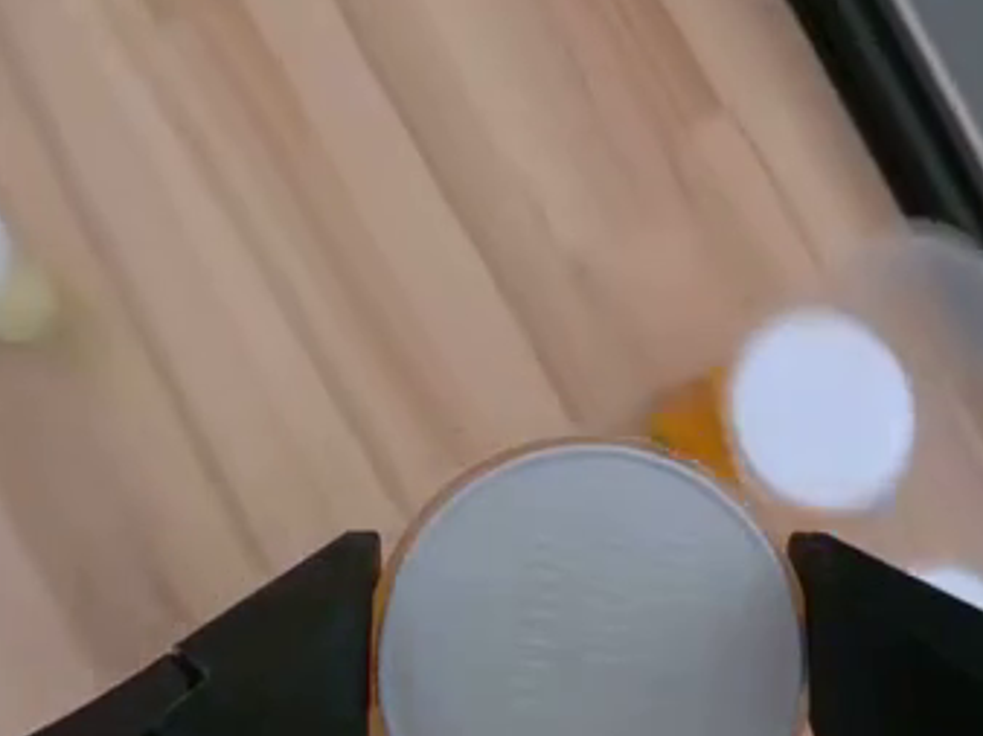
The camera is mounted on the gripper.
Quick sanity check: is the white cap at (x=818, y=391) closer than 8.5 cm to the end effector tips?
no

